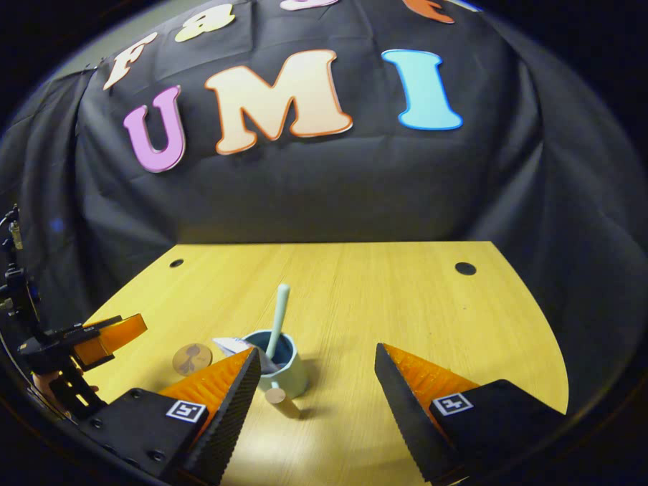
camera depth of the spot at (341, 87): 45 centimeters
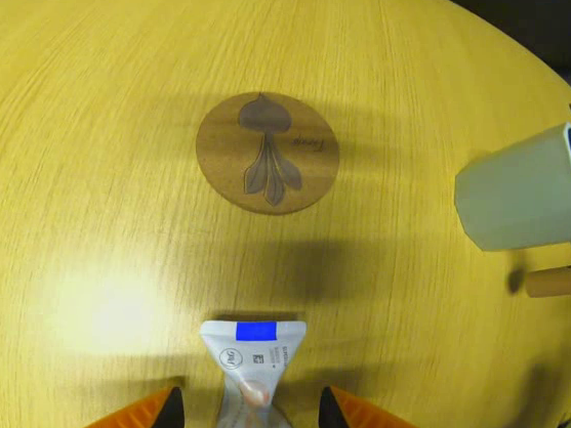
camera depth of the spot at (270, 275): 18 centimeters
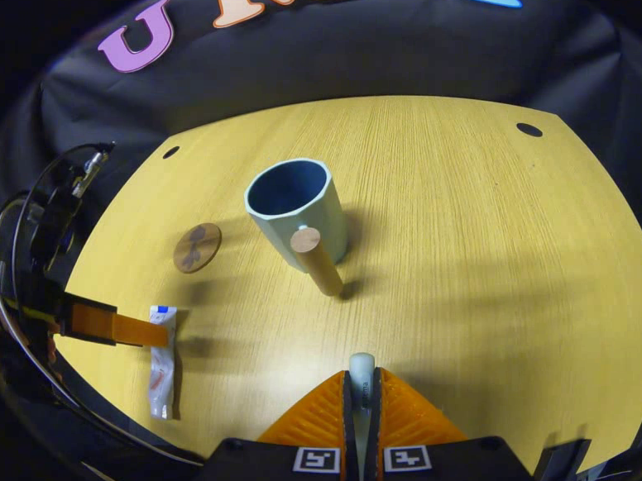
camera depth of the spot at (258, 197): 25 centimeters
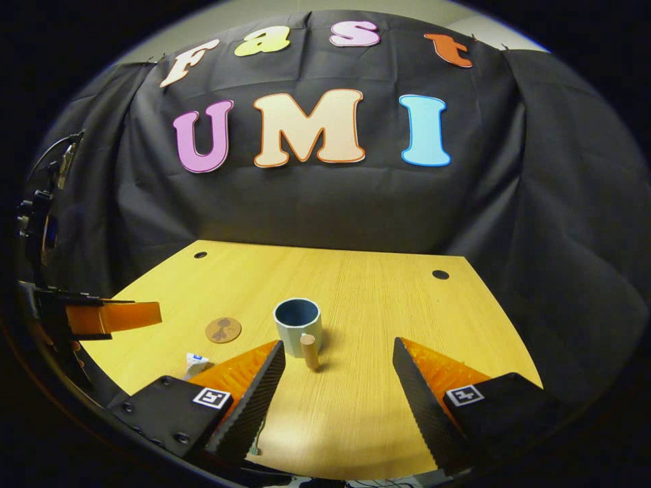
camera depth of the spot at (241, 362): 11 centimeters
